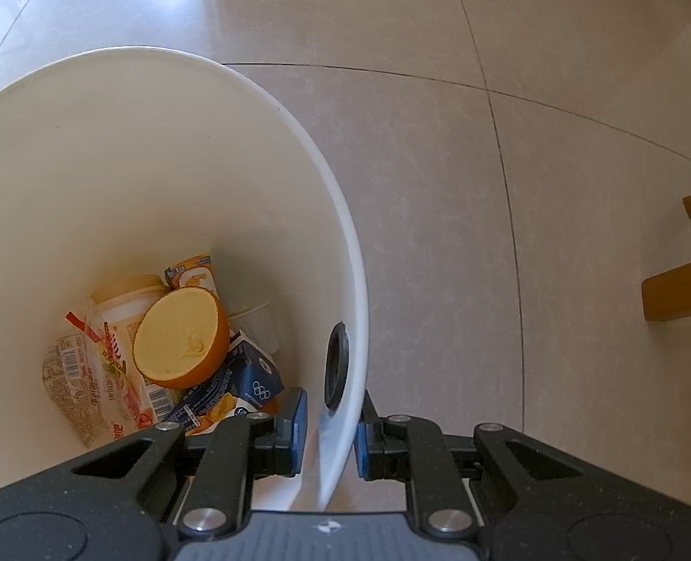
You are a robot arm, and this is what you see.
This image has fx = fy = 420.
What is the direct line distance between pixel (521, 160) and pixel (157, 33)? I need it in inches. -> 17.1
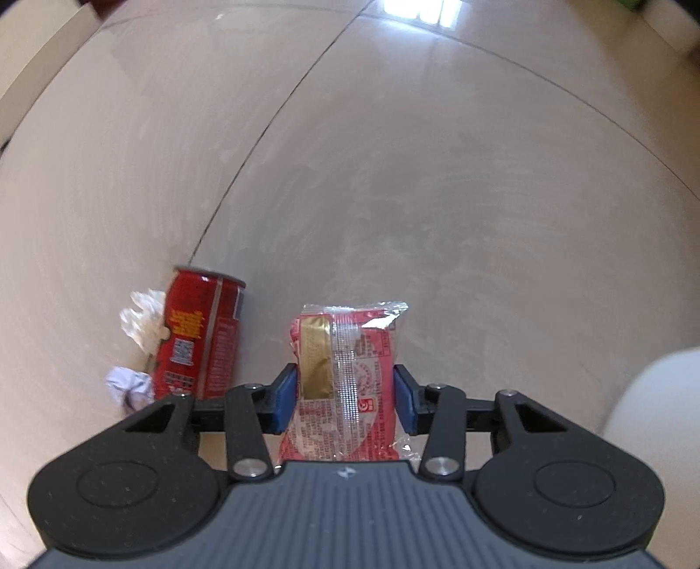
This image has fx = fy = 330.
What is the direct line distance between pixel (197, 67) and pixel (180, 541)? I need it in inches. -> 15.7
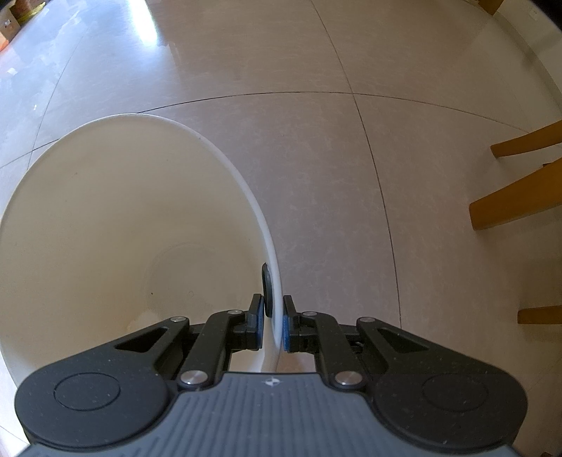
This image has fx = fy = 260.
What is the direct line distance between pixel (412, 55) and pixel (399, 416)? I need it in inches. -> 29.9
